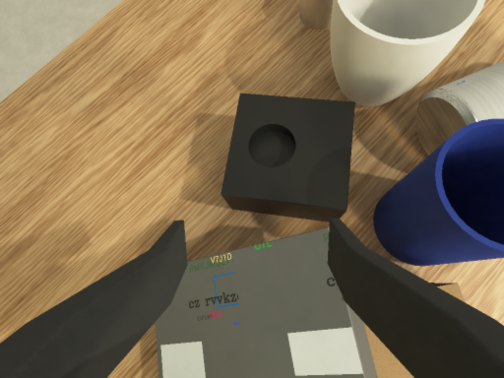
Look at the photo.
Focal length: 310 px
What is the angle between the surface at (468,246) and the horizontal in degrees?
90

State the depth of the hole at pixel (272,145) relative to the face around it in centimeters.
1.2

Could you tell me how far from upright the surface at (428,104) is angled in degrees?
0

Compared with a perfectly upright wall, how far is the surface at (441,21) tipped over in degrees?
7

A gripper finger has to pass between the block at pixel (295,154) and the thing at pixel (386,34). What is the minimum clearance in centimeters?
1.8

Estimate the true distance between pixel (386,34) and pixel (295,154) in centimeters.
15.5

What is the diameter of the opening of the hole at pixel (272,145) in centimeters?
3.5

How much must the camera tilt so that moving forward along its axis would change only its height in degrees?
17

